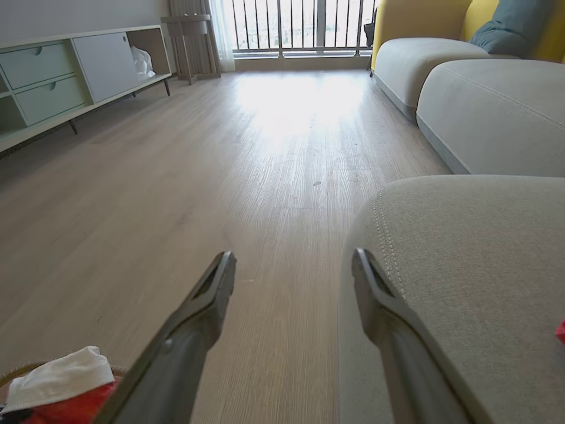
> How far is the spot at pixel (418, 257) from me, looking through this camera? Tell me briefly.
The depth is 0.26 meters.
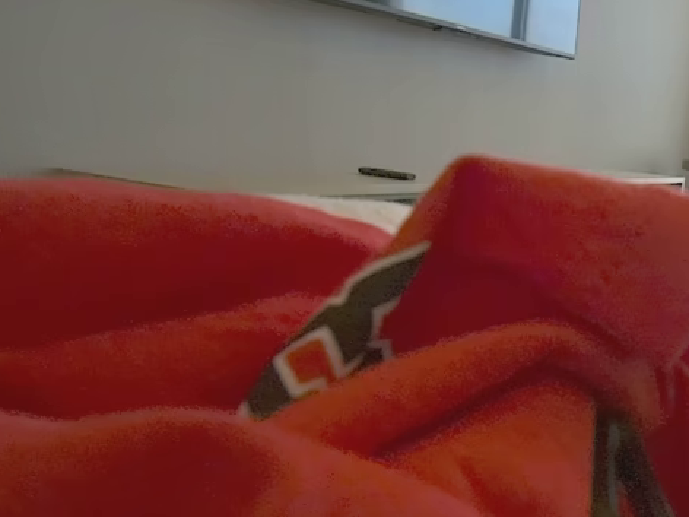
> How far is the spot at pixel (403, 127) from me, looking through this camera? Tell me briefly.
The depth is 2.05 meters.
